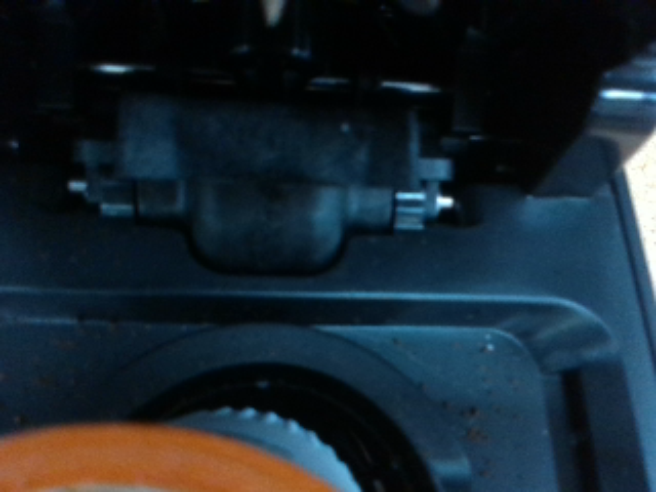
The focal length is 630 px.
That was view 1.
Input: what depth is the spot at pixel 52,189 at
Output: 3.6 inches
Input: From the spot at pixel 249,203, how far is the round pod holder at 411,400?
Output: 1.4 inches
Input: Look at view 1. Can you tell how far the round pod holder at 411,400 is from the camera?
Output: 3.4 inches
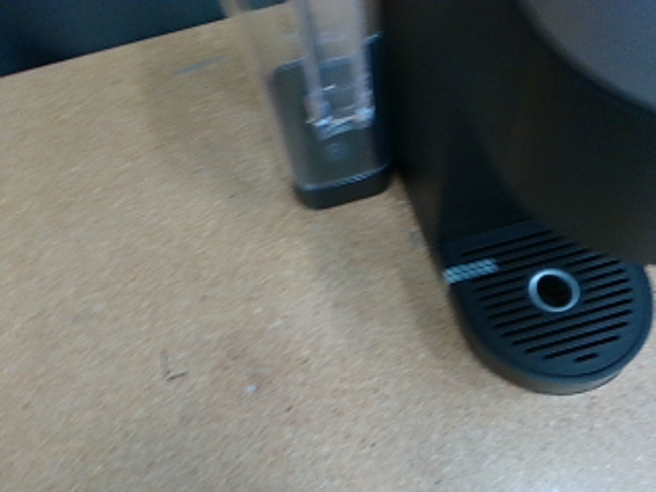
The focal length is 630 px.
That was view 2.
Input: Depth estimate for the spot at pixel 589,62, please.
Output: 6.2 inches
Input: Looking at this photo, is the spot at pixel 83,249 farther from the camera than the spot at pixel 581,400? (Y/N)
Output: Y
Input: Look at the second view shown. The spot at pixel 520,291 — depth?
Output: 15.4 inches
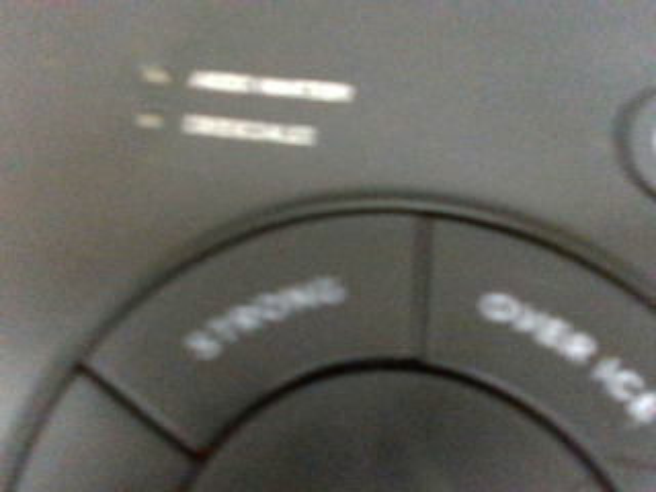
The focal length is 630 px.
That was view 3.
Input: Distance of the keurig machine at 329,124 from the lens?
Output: 2.3 inches
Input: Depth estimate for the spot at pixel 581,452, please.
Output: 2.0 inches
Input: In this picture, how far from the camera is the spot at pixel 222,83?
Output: 2.4 inches
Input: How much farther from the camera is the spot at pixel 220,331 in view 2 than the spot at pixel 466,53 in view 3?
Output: 14.5 inches
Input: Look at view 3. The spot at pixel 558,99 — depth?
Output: 2.3 inches
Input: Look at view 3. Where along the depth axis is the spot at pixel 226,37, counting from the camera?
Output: 2.5 inches
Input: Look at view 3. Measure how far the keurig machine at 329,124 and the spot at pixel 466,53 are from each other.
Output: 0.6 inches
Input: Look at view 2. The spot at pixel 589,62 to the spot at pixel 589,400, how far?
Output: 11.2 inches
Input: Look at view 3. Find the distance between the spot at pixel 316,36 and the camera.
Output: 2.4 inches
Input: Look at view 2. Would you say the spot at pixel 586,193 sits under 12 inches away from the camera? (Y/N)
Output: Y
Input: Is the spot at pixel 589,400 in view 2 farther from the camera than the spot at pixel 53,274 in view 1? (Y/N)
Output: Y
